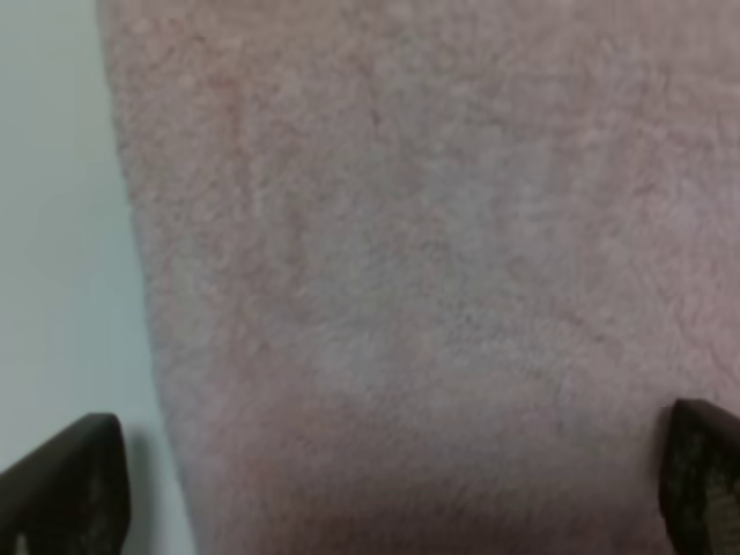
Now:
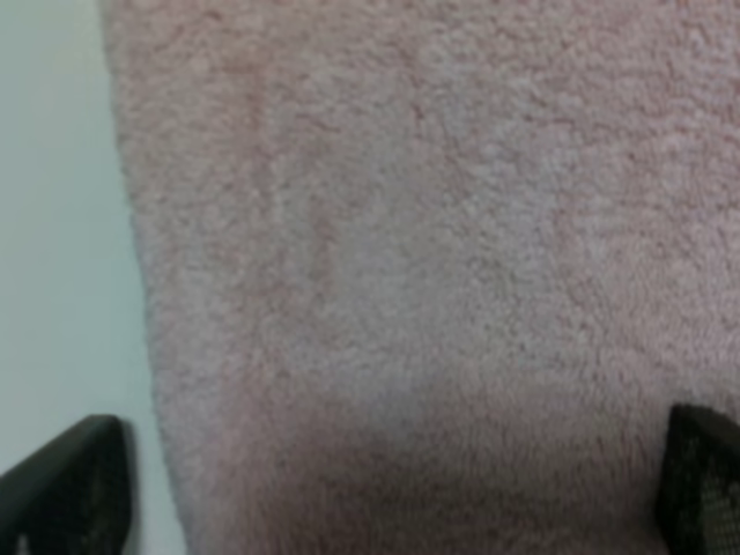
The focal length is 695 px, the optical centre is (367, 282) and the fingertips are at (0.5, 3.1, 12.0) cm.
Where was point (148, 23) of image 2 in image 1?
[143, 46]
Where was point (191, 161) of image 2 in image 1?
[181, 163]
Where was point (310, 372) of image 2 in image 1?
[288, 345]
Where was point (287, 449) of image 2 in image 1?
[270, 411]
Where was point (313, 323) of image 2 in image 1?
[290, 301]
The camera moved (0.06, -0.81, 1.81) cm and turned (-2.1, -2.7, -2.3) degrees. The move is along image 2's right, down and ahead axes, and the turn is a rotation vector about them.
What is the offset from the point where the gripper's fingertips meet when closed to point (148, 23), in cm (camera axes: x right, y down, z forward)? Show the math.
Match in image 1: (143, 46)
Lens distortion: small
Corrected for the turn = (143, 46) rotated by (2.1, 2.7, 2.3) degrees = (186, 12)
Disparity in x = 186 - 148 = 38 px
Pixels from centre = 186 - 367 = -181 px
Depth = (focal length * move right - pixels from centre * move ahead) / disparity = (695 * 0.06 - (-181) * 1.81) / 38 = (41.7 - (-327.61)) / 38 = 369.31 / 38 = 9.7 cm
Right of the camera = (x - centre x) * depth / focal length = (148 - 367) * 9.7 / 695 = -3.1 cm
Down from the camera = (y - centre y) * depth / focal length = (23 - 282) * 9.7 / 695 = -3.6 cm
From the fingertips = (right, down, depth) - fingertips = (-3.1, -3.6, 9.7) - (0.5, 3.1, 12.0) = (-3.6, -6.7, -2.3) cm
Between the fingers? no
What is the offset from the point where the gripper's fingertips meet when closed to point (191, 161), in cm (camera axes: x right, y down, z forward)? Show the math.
Match in image 1: (181, 163)
Lens distortion: small
Corrected for the turn = (181, 163) rotated by (2.1, 2.7, 2.3) degrees = (220, 131)
Disparity in y = 131 - 161 = -30 px
Pixels from centre = 131 - 282 = -151 px
Depth = (focal length * move down - pixels from centre * move ahead) / disparity = (695 * (-0.81) - (-151) * 1.81) / (-30) = (-562.95 - (-273.31)) / (-30) = -289.64 / (-30) = 9.7 cm
Right of the camera = (x - centre x) * depth / focal length = (191 - 367) * 9.7 / 695 = -2.5 cm
Down from the camera = (y - centre y) * depth / focal length = (161 - 282) * 9.7 / 695 = -1.7 cm
From the fingertips = (right, down, depth) - fingertips = (-2.5, -1.7, 9.7) - (0.5, 3.1, 12.0) = (-3.0, -4.8, -2.3) cm
Between the fingers? no
